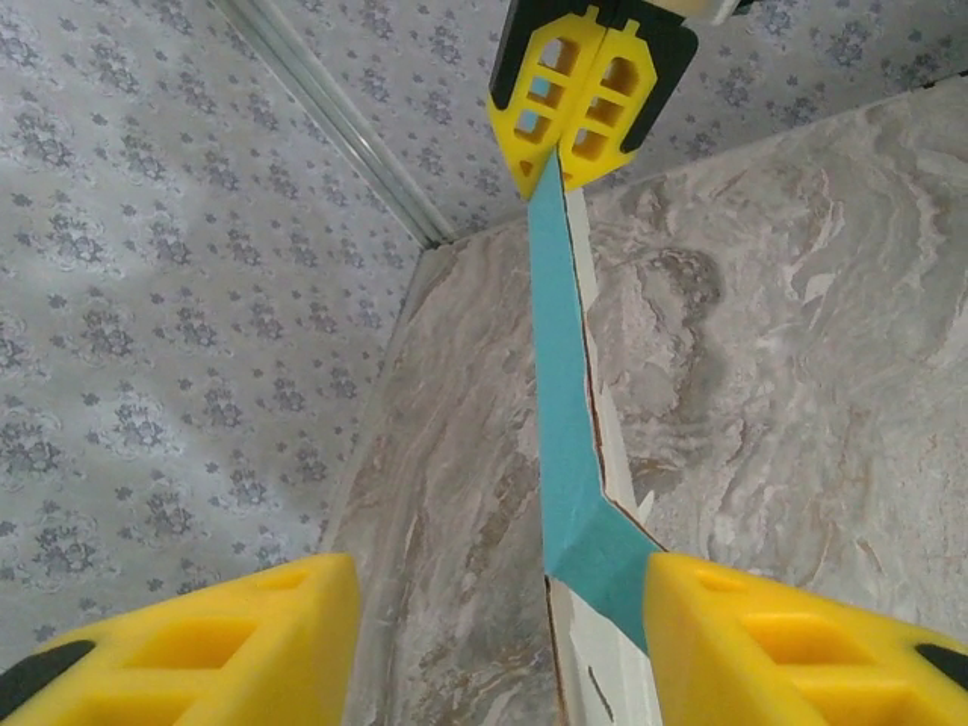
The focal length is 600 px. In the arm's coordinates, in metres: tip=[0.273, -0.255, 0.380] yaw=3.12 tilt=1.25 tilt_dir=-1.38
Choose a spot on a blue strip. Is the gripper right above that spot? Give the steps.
Blue strip: at (560, 380)
Spot straight below the gripper: below the image
Error right in the image ≈ 0.009 m
Error up in the image ≈ 0.046 m
Image right, in the arm's axes = (cos(yaw), sin(yaw)) = (cos(3.12), sin(3.12)) = (-1.000, 0.022)
Image up, in the arm's axes = (-sin(yaw), cos(yaw)) = (-0.022, -1.000)
Move = error right × image right + error up × image up = 0.009 × (-1.000, 0.022) + 0.046 × (-0.022, -1.000) = (-0.010, -0.046) m
Target = tip + move = (0.273, -0.255) + (-0.010, -0.046) = (0.263, -0.301) m
Length of the move = √((-0.010)² + (-0.046)²) = 0.047 m
Lined up (within 0.02 m)? 0.047 ≥ 0.02, so no
